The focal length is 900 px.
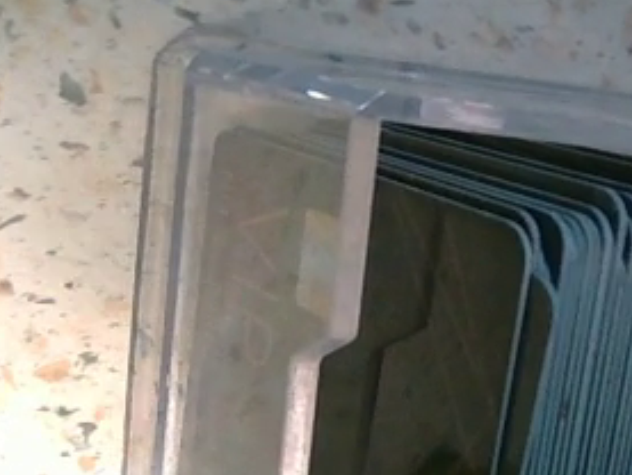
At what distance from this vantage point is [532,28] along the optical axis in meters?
0.129

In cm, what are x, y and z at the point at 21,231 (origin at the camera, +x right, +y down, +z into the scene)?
(-3.8, -0.1, 12.5)

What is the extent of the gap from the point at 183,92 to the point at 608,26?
0.208ft

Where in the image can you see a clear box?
[240,302]

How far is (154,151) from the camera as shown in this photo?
4.93 inches

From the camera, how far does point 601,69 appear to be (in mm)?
133

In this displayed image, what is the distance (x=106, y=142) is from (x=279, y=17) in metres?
0.028

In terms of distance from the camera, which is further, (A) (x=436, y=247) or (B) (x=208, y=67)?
(B) (x=208, y=67)

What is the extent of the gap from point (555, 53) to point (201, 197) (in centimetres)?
5.6

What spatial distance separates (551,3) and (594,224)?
6.5cm

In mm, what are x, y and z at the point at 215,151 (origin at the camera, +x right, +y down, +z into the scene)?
(-13, -11, 122)

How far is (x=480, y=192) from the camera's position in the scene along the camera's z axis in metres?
0.080

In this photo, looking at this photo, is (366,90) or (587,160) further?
(366,90)

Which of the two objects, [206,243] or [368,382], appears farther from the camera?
[206,243]

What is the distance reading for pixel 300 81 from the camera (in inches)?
4.95

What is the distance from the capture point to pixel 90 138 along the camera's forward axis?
124 mm

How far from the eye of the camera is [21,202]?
12.4 centimetres

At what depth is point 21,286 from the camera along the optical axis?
12.7 centimetres
